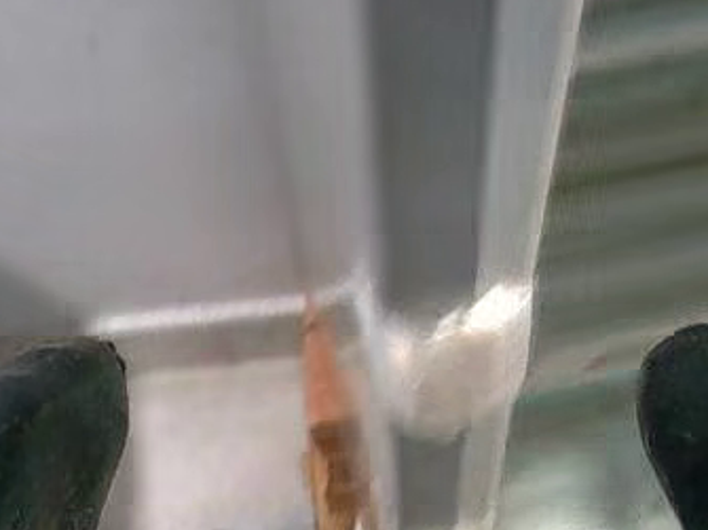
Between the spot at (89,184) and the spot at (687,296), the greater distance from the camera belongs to the spot at (89,184).
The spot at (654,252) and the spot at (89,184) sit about 50.4 centimeters from each other.
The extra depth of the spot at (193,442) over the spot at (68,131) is 18.4 centimeters.
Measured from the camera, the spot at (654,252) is 37.5 centimeters away.
